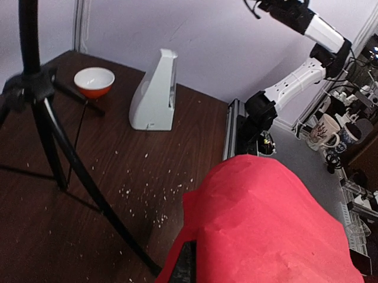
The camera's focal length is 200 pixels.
Query: Quick one: the surface at <160, 241> nearer the lens than the surface at <265, 90>?
Result: yes
Query: How far does the surface at <190, 257> lie from the point of view of this shot, in mm?
Result: 75 mm
Query: Determine the distance from the surface at <204, 28> to the surface at <338, 18>. (in mm)
Result: 477 mm
Query: i need the depth for the surface at <204, 28>
(in mm)
Result: 595 mm
